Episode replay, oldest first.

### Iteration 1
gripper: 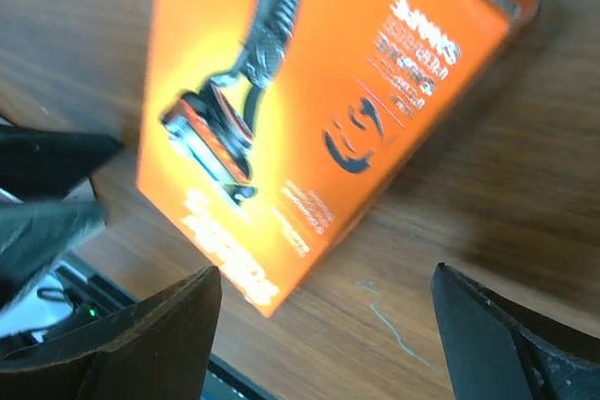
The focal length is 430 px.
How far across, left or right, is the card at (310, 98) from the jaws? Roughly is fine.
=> Left by 4 millimetres

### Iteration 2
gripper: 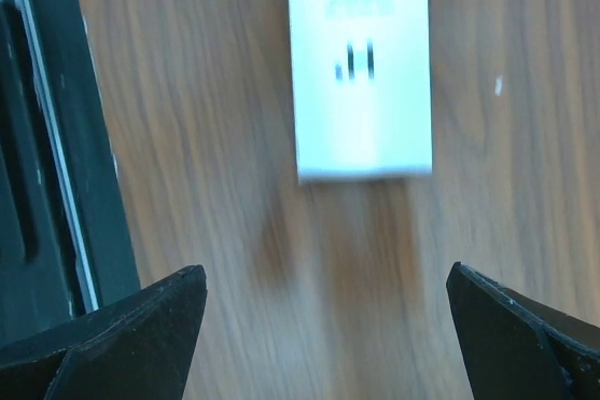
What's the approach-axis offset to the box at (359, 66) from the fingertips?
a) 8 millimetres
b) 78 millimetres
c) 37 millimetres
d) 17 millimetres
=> b
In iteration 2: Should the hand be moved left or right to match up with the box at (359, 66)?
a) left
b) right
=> b
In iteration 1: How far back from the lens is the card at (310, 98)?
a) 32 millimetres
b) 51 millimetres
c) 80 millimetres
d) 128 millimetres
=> d
